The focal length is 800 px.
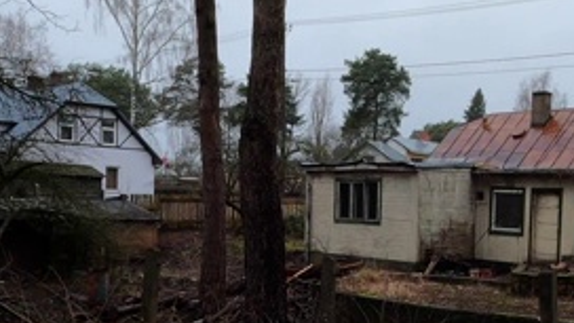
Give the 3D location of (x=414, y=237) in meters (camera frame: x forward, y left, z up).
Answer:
(23.08, -3.72, -2.21)

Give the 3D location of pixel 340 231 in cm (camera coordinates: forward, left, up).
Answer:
(2543, -172, -221)

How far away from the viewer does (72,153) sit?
4454 centimetres

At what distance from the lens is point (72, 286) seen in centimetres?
2170

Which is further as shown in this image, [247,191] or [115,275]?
[115,275]

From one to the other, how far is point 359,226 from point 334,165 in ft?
7.04

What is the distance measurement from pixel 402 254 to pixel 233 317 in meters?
12.9

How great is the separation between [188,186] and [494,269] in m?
30.4

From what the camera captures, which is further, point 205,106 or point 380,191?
point 380,191

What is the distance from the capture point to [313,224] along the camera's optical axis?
87.6 ft

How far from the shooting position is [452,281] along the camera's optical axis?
68.2 feet

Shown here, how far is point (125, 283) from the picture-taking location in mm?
16204

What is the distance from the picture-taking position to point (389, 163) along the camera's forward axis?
23.9 meters

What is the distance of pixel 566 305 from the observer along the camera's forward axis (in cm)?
1586

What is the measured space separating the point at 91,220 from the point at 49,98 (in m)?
8.87

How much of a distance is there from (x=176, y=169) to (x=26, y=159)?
40531 millimetres

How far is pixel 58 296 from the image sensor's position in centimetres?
1030

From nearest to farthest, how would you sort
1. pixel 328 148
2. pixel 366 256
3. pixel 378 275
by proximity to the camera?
pixel 378 275, pixel 366 256, pixel 328 148

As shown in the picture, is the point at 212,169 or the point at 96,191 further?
the point at 96,191

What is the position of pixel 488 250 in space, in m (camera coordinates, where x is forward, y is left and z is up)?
(22.67, -5.85, -2.56)

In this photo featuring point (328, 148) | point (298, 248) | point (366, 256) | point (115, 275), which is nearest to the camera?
point (115, 275)

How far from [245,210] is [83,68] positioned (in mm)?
52745

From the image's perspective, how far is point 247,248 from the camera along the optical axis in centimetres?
1130
